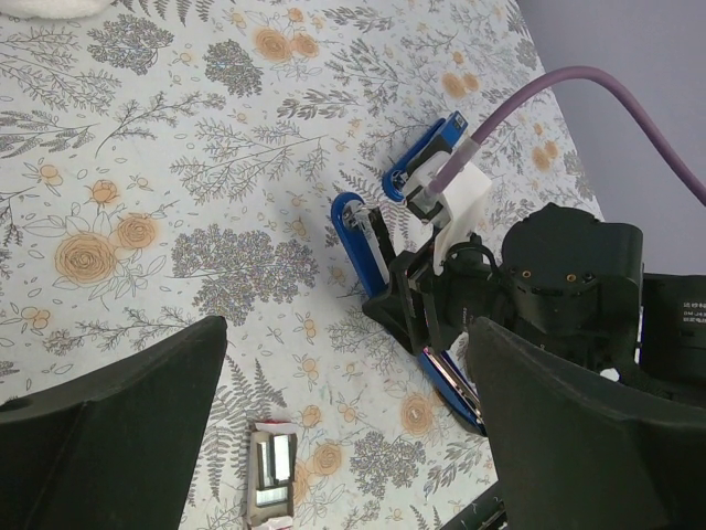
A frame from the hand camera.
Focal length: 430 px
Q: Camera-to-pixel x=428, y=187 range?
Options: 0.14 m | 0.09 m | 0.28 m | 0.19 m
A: 0.28 m
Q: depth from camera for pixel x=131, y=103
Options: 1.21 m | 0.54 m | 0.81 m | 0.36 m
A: 0.36 m
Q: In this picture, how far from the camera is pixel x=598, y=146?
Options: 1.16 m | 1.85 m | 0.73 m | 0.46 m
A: 0.73 m
